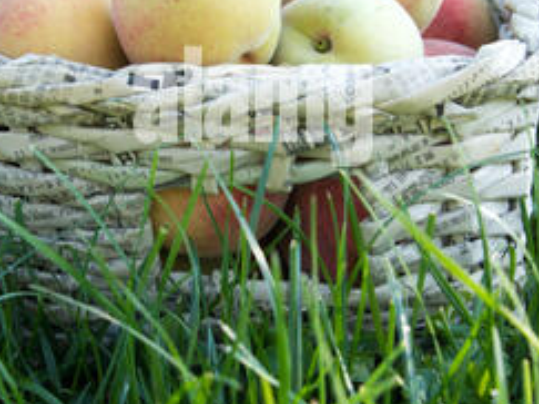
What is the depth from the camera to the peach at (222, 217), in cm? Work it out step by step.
Opposite edges: (150, 215), (279, 218)
Actual size across the view ≈ 4.4 cm
Size in the image = √((279 - 150)² + (218 - 215)²) = 129 px
Focal length ≈ 1790 px
Depth = focal length × actual size / size in the image = 1790 × 4.4 / 129 = 61.1 cm
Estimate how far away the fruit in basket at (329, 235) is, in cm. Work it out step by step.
Opposite edges: (332, 177), (331, 281)
Actual size across the view ≈ 3.6 cm
Size in the image = √((332 - 331)² + (281 - 177)²) = 104 px
Depth = focal length × actual size / size in the image = 1790 × 3.6 / 104 = 62.0 cm
